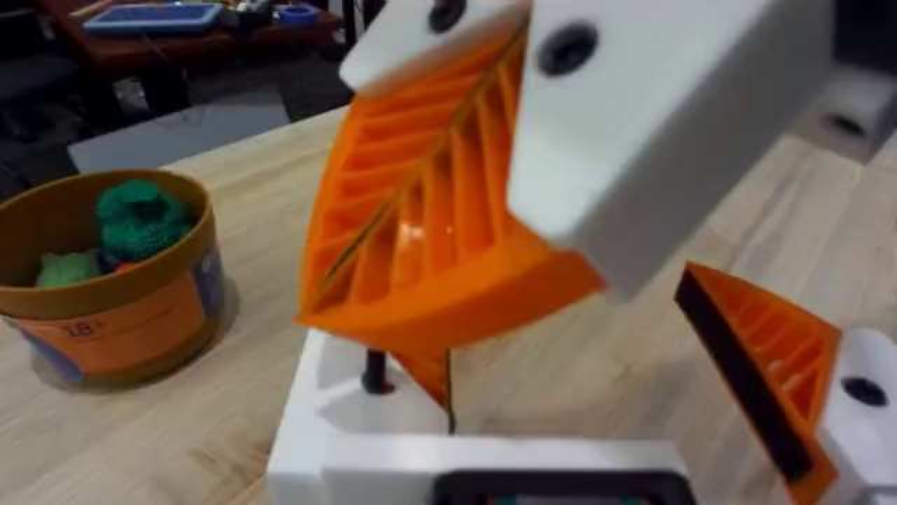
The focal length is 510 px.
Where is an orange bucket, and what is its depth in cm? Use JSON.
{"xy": [128, 316], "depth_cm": 30.4}
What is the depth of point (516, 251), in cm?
9.8
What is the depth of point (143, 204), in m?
0.340
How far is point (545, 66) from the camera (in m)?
0.099
